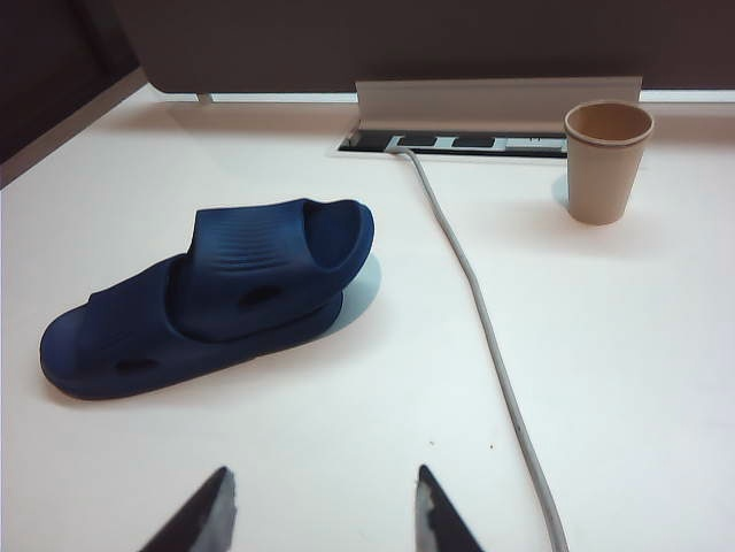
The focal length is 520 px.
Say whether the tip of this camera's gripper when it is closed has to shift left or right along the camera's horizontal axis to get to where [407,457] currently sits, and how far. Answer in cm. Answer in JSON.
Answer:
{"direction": "right", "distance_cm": 3.3}

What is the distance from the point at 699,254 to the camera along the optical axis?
47.2 centimetres

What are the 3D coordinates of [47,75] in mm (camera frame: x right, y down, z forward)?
(-1918, -1168, 3074)

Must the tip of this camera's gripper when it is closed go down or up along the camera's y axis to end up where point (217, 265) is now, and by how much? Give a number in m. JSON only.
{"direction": "up", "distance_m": 0.044}

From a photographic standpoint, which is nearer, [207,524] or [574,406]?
[207,524]

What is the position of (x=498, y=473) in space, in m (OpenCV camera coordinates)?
(0.085, 0.135, 0.357)

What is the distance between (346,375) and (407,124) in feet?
1.434

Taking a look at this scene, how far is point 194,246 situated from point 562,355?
30.5 cm

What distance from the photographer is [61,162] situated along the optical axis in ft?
2.789

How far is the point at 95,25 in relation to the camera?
3189 millimetres

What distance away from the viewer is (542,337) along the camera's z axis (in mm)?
434

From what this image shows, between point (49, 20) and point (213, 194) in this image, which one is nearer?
point (213, 194)

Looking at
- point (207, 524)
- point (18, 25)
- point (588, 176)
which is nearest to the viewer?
point (207, 524)

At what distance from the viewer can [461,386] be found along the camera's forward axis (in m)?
0.412

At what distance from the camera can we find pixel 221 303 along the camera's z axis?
0.417 m

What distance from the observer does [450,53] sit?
0.705m

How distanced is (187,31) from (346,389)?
2.206 feet

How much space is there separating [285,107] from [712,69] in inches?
23.54

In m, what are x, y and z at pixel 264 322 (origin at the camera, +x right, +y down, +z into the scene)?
(-0.092, 0.040, 0.437)

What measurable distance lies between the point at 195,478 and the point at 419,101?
1.824ft

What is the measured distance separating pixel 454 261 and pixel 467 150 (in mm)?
215

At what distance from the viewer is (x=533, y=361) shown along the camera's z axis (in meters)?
0.418

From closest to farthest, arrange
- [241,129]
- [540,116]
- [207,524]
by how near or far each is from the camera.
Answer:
[207,524] < [540,116] < [241,129]

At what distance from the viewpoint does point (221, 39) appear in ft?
2.667

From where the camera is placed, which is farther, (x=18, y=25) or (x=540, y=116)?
(x=18, y=25)

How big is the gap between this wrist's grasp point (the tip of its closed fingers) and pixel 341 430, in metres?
0.317

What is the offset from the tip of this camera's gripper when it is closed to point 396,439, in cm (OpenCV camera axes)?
(2.6, 8.6, 29.2)
